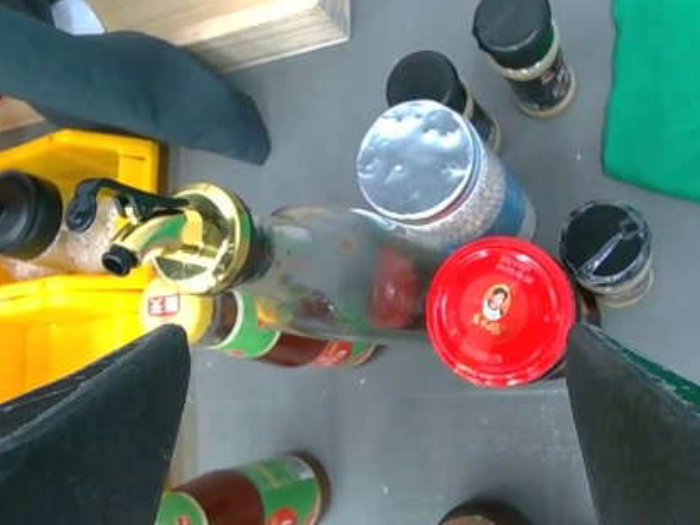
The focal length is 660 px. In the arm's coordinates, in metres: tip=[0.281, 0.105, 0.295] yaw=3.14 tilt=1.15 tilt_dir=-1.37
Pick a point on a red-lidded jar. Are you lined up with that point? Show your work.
Red-lidded jar: pixel (503, 304)
Spot straight below the gripper: (517, 368)
Error right in the image: about -0.004 m
Error up in the image: about 0.027 m
Image right, in the arm's axes = (cos(yaw), sin(yaw)) = (cos(3.14), sin(3.14)) = (-1.000, 0.002)
Image up, in the arm's axes = (-sin(yaw), cos(yaw)) = (-0.002, -1.000)
Move = error right * image right + error up * image up = -0.004 * (-1.000, 0.002) + 0.027 * (-0.002, -1.000) = (0.004, -0.027) m
New position = tip + move = (0.281, 0.105) + (0.004, -0.027) = (0.285, 0.078) m
Length of the move = sqrt(0.004^2 + (-0.027)^2) = 0.027 m
Lined up (within 0.02 m)? 0.027 >= 0.02, so no
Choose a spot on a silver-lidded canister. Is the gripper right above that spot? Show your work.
Silver-lidded canister: pixel (432, 178)
Spot straight below the gripper: (517, 368)
Error right in the image: about -0.030 m
Error up in the image: about 0.083 m
Image right, in the arm's axes = (cos(yaw), sin(yaw)) = (cos(3.14), sin(3.14)) = (-1.000, 0.002)
Image up, in the arm's axes = (-sin(yaw), cos(yaw)) = (-0.002, -1.000)
Move = error right * image right + error up * image up = -0.030 * (-1.000, 0.002) + 0.083 * (-0.002, -1.000) = (0.030, -0.083) m
New position = tip + move = (0.281, 0.105) + (0.030, -0.083) = (0.311, 0.022) m
Length of the move = sqrt(0.030^2 + (-0.083)^2) = 0.088 m
Lined up (within 0.02 m)? 0.088 >= 0.02, so no
